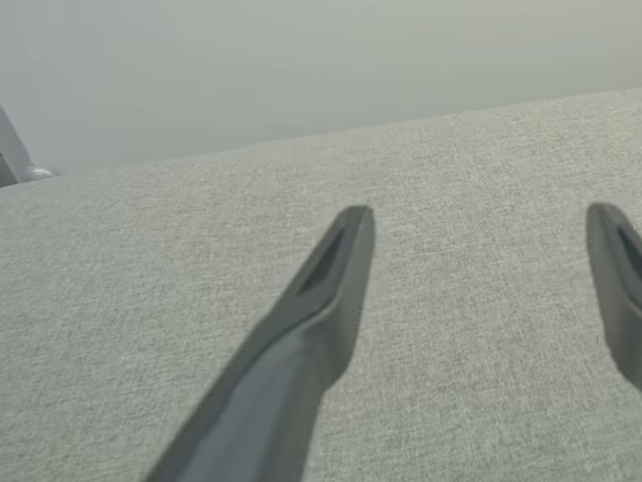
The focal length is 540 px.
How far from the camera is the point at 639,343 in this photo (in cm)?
7.1

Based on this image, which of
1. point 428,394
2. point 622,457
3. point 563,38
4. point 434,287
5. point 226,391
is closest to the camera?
point 226,391

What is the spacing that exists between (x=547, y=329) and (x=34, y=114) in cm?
62.5

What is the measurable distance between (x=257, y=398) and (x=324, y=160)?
0.933 feet

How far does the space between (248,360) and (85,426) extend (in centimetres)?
17.5

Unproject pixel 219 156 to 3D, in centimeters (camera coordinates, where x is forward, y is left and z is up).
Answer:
(39.8, 6.9, 6.1)

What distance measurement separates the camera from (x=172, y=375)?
232 millimetres

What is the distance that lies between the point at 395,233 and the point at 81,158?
0.531 m

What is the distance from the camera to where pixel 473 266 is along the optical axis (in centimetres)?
23.4

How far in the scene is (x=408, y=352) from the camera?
209 millimetres

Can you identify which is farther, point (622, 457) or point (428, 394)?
point (428, 394)

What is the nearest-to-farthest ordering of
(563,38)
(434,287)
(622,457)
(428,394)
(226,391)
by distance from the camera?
(226,391) < (622,457) < (428,394) < (434,287) < (563,38)

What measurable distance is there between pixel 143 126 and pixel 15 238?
33.9cm

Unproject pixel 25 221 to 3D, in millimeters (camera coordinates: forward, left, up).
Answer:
(361, 170, 13)

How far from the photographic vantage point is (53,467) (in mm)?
215

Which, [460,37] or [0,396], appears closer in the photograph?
[0,396]

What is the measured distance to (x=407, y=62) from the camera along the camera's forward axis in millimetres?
588

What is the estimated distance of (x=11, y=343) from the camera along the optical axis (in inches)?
10.62

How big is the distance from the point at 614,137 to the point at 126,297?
27.9cm

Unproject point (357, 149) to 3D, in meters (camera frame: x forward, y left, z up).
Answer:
(0.353, -0.024, 0.061)

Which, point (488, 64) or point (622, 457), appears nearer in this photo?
point (622, 457)

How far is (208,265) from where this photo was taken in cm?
27.9

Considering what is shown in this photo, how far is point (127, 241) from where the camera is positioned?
1.030ft
